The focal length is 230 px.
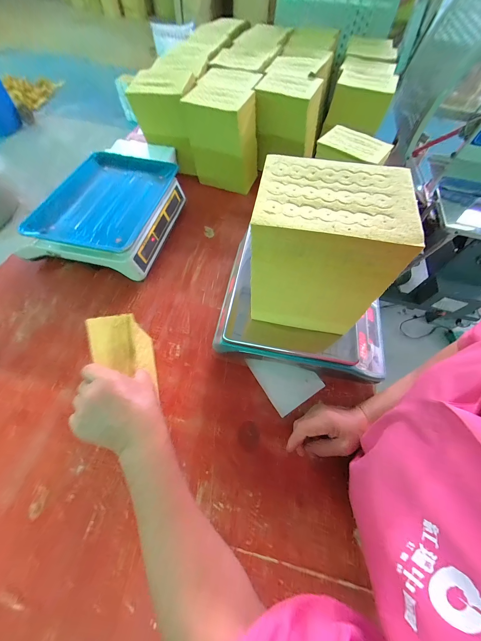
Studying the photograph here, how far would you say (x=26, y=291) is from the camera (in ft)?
1.698

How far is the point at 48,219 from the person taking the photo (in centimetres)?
48.2

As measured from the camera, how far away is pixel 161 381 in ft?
1.444

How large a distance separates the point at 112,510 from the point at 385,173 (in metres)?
0.590

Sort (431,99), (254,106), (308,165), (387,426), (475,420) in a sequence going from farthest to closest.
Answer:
(431,99) > (254,106) > (387,426) > (308,165) > (475,420)

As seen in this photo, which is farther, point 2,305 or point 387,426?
point 2,305

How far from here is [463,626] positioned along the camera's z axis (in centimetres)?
12.7

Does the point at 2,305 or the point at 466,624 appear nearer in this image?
the point at 466,624

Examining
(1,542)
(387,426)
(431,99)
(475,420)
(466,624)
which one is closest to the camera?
(466,624)

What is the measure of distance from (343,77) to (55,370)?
3.590ft

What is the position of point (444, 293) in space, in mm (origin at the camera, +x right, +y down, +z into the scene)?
(1078, -143, 1191)

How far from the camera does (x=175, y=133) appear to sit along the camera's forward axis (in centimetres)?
61.9

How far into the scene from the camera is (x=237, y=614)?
20.3cm

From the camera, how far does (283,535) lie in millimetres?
342

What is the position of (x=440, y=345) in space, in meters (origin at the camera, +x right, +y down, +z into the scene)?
(1.300, 0.160, 1.462)

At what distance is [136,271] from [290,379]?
1.326ft

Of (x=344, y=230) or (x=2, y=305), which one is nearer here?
(x=344, y=230)

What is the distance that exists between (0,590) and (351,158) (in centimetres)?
101.3

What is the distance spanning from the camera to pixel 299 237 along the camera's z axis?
0.725 feet

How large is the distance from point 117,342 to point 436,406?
0.403m

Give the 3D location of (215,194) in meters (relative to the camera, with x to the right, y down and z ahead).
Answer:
(-0.075, -0.382, 0.684)

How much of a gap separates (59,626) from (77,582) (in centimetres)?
4.0

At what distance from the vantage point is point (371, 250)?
219 mm
